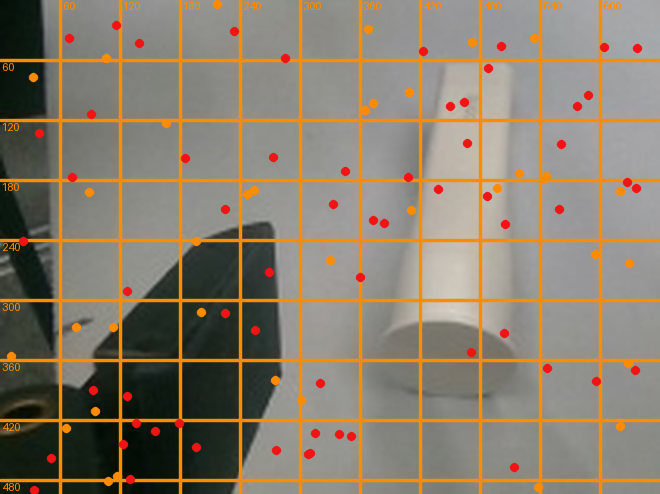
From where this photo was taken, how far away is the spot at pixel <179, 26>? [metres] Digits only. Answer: 0.25
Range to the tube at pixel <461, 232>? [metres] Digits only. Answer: 0.14
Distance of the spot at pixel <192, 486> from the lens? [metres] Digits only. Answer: 0.07
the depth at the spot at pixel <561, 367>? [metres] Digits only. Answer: 0.14
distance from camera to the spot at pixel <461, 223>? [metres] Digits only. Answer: 0.14
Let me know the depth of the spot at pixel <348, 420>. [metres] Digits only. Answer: 0.14
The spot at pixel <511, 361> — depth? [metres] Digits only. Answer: 0.13
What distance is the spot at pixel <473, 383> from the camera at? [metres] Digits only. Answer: 0.13
